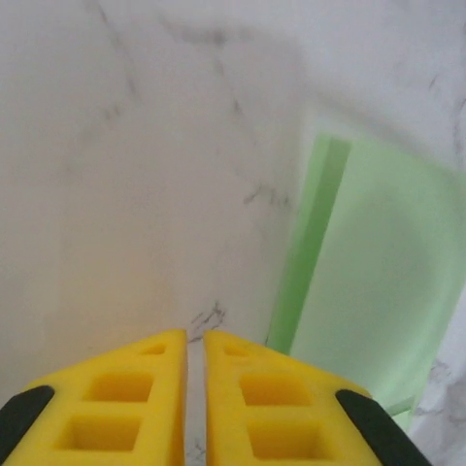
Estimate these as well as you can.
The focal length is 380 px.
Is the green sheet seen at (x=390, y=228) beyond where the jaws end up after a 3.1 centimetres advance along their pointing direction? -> yes
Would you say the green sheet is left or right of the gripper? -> right
